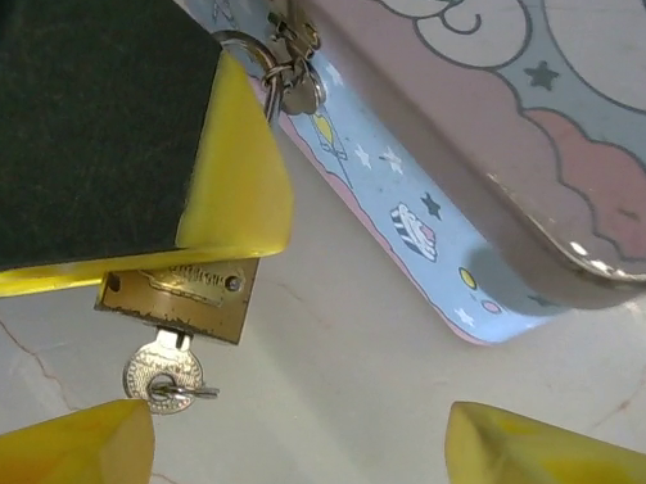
Operator: What's the range from the camera to the spot at pixel 132,34, in inches? Number only.
Robot: 3.0
Operator: i need the depth for the tilted brass padlock near 179,301
(in inches) Number only.
Robot: 3.8
Operator: I'd like the distance from the camera to the silver key near 162,379. (in inches) Number only.
Robot: 4.1
